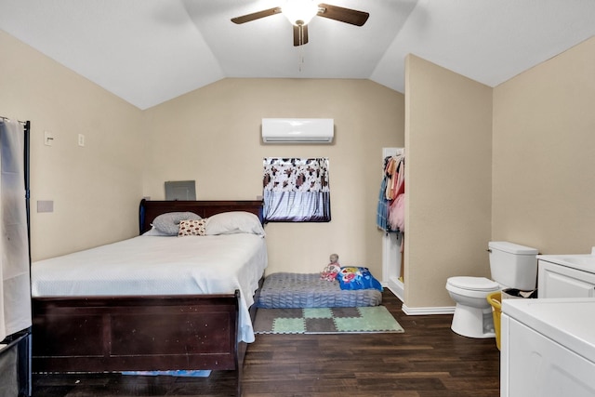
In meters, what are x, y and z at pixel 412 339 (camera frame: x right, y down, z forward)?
(0.94, 1.16, 2.41)

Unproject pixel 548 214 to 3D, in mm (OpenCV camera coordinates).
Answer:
(1996, 126, 2330)

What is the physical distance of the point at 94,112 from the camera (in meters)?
2.83

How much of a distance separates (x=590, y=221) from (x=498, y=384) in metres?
1.27

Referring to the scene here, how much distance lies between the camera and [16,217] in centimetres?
161

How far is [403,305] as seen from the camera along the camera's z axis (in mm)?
3062

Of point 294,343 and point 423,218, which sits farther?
point 423,218

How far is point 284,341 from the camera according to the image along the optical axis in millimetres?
2383

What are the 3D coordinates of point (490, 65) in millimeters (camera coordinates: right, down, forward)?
(1747, -1204, 2648)

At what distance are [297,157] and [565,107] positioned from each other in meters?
2.57

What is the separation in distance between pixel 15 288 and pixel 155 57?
224cm

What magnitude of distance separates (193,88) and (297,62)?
1.39 meters

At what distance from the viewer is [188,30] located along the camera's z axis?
2.62 metres

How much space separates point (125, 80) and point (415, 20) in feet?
9.27

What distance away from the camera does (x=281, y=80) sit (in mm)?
3803

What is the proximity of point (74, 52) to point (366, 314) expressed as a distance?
11.3 ft

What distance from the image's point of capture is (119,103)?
3.24 m

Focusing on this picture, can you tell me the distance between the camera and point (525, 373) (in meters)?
0.96

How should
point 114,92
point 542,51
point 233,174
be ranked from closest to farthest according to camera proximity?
point 542,51 → point 114,92 → point 233,174

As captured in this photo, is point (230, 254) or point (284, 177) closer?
point (230, 254)

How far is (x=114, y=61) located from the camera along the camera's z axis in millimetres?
2652

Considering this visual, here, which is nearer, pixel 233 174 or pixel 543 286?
pixel 543 286

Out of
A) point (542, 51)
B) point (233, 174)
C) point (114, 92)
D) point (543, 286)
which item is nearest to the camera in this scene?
point (543, 286)
